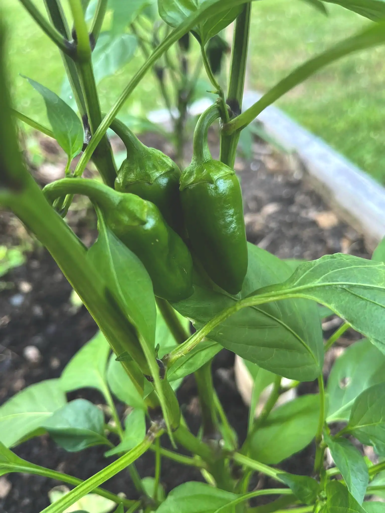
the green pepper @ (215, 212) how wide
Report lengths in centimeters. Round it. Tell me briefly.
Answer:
The green pepper @ (215, 212) is roughly 2 centimeters across.
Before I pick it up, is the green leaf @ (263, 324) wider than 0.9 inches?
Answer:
Yep.
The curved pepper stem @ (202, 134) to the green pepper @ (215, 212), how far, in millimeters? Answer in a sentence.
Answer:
Measured in 3D, the distance from the curved pepper stem @ (202, 134) to the green pepper @ (215, 212) is 33 millimeters.
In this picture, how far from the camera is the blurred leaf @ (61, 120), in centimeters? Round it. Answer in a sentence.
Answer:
From where the picture was taken, the blurred leaf @ (61, 120) is about 23 centimeters away.
